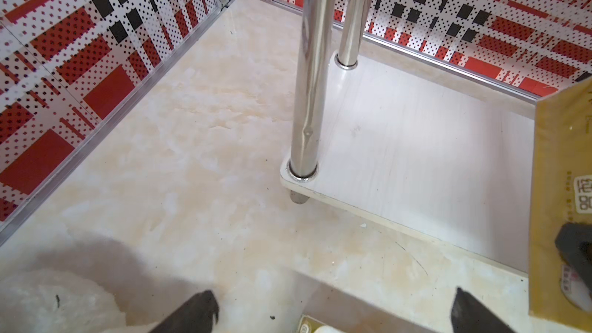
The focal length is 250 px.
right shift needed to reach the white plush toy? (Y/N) N
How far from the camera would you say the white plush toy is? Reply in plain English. Roughly 16.0cm.
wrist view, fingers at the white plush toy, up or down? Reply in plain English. It has to go down to point at the white plush toy.
